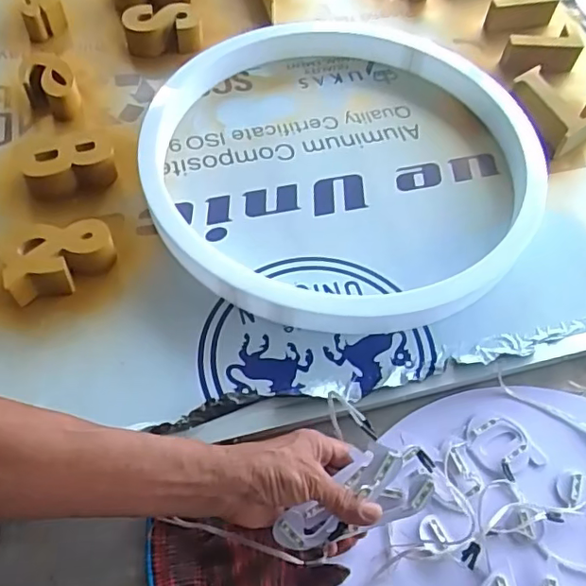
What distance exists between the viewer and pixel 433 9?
95.4 cm

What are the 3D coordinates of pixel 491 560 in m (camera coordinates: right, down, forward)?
(0.180, 0.244, 0.504)

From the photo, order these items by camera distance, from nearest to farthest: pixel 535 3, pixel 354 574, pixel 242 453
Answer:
pixel 242 453
pixel 354 574
pixel 535 3

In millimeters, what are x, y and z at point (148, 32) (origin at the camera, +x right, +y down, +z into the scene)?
(-213, -384, 817)

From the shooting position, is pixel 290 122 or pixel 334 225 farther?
pixel 290 122

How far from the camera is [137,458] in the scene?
388mm

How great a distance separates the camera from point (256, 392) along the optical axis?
0.56 meters

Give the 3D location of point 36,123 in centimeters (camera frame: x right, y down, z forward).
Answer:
(-33.6, -22.2, 72.5)

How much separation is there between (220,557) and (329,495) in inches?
5.17

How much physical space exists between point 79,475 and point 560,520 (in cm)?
43.3

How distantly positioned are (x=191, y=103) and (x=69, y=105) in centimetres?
16.3

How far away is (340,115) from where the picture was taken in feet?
2.58

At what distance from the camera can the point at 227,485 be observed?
1.350ft

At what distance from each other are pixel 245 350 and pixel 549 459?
0.33 meters

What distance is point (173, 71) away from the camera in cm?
80.8

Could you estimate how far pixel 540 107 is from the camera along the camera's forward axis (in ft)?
2.54

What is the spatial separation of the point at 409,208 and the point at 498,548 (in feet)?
1.30

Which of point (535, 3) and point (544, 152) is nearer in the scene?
point (544, 152)

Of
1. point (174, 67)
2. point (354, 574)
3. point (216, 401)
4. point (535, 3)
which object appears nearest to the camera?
point (354, 574)

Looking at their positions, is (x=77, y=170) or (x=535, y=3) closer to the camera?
(x=77, y=170)

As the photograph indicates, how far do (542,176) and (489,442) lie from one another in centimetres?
37.8

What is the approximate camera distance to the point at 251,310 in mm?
611

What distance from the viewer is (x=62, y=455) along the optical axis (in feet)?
1.19
